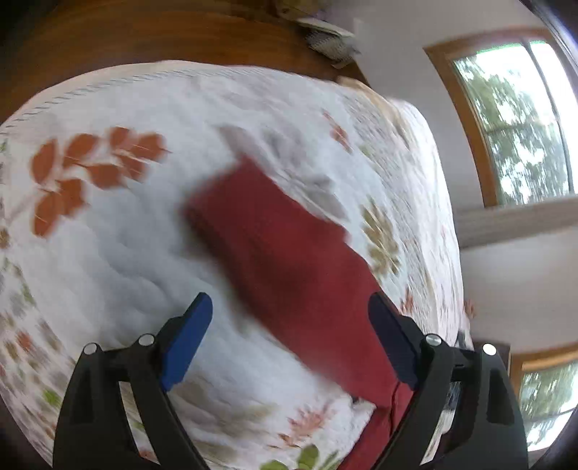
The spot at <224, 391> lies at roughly 13.1 cm from the camera.
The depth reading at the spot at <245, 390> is 14.3 cm.
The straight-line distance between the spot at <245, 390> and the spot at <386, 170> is 46.6 cm.
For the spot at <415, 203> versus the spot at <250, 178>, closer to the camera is the spot at <250, 178>.
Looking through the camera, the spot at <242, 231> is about 16.3 cm away.
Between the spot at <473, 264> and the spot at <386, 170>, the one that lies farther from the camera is the spot at <473, 264>.
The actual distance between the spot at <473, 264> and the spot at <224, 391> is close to 229.6 cm.
